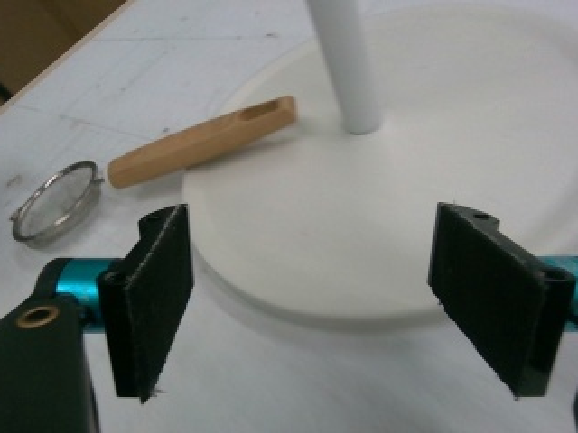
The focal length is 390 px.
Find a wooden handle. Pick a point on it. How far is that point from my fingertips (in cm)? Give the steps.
Where the fingertips would meet: at (301, 246), depth ≈ 11.2 cm
Wooden handle: at (219, 136), depth ≈ 20.5 cm
Forward = object depth − fingertip depth = 20.5 − 11.2 = 9.3 cm
Right of the fingertips ≈ -3.5 cm
Down from the fingertips ≈ -5.1 cm
Total distance = √(forward² + right² + down²) = √(9.3² + (-3.5)² + (-5.1)²) = 11.2 cm
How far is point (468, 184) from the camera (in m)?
0.149
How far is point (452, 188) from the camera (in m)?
0.151
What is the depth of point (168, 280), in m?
0.084
